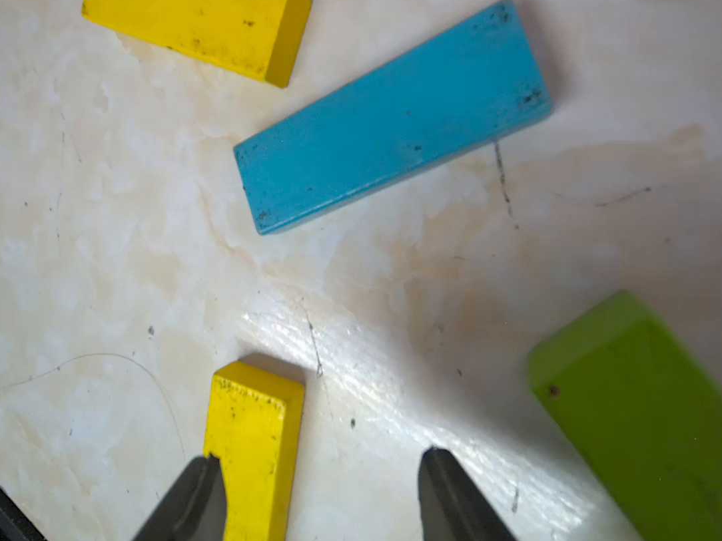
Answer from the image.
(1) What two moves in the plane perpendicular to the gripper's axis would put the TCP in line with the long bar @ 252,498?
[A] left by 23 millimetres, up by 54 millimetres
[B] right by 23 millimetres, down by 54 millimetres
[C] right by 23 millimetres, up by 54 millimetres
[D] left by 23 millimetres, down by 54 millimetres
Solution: [D]
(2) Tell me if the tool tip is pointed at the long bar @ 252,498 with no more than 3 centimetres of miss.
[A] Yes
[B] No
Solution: [B]
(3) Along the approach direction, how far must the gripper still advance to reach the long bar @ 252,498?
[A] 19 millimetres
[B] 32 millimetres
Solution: [B]
